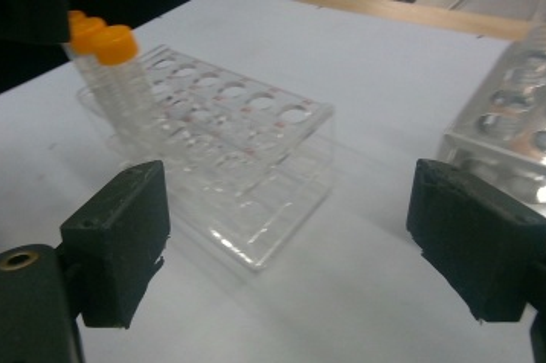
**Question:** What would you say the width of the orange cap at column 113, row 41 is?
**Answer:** I'd estimate 1.9 cm.

